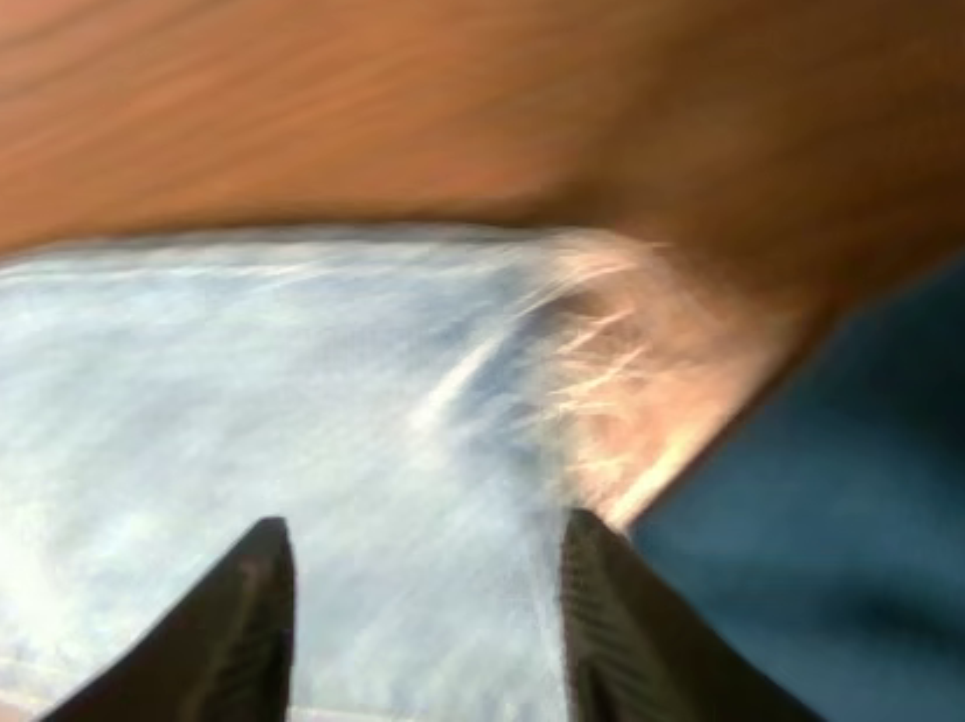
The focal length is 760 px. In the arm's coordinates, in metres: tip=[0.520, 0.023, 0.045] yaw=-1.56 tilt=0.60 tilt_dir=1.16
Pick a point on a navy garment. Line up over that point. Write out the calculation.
Navy garment: pixel (945, 420)
Where the gripper would land: (573, 446)
Error right in the image ≈ 0.054 m
Error up in the image ≈ 0.018 m
Image right, in the arm's axes = (cos(yaw), sin(yaw)) = (cos(-1.56), sin(-1.56)) = (0.011, -1.000)
Image up, in the arm's axes = (-sin(yaw), cos(yaw)) = (1.000, 0.011)
Move = error right × image right + error up × image up = 0.054 × (0.011, -1.000) + 0.018 × (1.000, 0.011) = (0.019, -0.054) m
Target = tip + move = (0.520, 0.023) + (0.019, -0.054) = (0.539, -0.031) m
Length of the move = √(0.019² + (-0.054)²) = 0.057 m
Lined up already (within 0.02 m)? 0.057 ≥ 0.02, so no
